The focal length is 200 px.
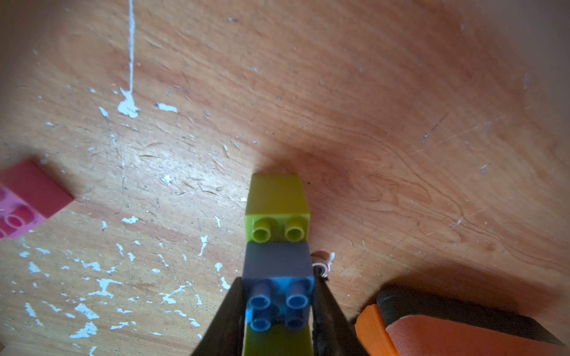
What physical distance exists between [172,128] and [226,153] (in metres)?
0.03

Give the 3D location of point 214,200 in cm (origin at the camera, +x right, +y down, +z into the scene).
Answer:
(-4.4, 1.6, 13.6)

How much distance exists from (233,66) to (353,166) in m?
0.09

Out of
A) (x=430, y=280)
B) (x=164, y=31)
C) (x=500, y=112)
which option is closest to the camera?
(x=164, y=31)

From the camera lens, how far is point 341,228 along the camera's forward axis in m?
0.15

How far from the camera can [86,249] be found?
5.94 inches

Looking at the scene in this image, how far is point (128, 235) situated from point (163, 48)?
4.84 inches

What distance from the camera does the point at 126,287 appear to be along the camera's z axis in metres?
0.17

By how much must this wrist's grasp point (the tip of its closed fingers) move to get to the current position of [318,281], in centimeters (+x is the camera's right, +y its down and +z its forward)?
(1.7, -0.6, -0.7)

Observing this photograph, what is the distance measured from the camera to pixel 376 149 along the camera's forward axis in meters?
0.12

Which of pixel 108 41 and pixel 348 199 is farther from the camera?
pixel 348 199

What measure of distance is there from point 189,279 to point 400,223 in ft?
0.57

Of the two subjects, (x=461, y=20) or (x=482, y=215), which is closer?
(x=461, y=20)

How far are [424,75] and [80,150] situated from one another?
19.8 cm

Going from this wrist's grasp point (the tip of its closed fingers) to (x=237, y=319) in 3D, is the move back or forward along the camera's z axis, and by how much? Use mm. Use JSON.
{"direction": "back", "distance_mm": 26}

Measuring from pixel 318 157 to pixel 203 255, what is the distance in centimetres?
11.4

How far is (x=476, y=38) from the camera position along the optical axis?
0.10m

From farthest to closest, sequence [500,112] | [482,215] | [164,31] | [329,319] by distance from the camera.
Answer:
[482,215], [500,112], [164,31], [329,319]

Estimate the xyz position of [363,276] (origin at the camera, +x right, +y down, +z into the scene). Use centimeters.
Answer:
(7.3, 8.3, 17.4)

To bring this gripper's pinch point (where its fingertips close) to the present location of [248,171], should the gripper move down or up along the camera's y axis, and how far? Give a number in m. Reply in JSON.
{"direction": "up", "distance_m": 0.052}

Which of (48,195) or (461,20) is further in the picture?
(48,195)

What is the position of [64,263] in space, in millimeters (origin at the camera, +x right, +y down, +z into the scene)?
(-169, 66, 157)

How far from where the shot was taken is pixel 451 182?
135 millimetres

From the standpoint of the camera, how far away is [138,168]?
12.4 centimetres

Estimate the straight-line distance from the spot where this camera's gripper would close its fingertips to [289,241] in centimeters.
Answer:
2.1

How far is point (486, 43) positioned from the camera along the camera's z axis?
100 mm

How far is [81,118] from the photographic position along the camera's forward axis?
0.11 m
